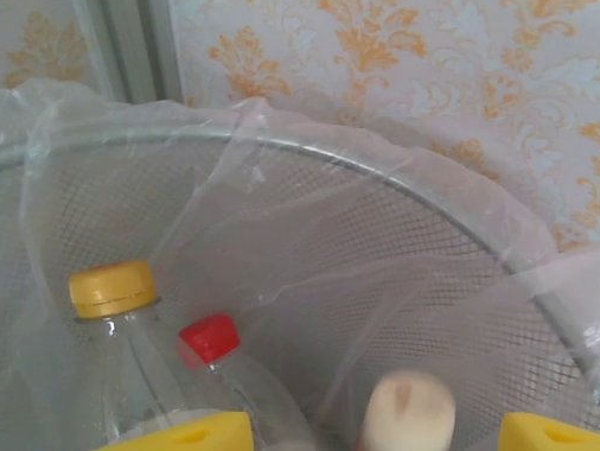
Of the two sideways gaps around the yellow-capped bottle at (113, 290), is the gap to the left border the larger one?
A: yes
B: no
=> B: no
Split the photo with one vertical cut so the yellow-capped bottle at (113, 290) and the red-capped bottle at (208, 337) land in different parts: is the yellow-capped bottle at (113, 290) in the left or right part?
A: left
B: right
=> A: left
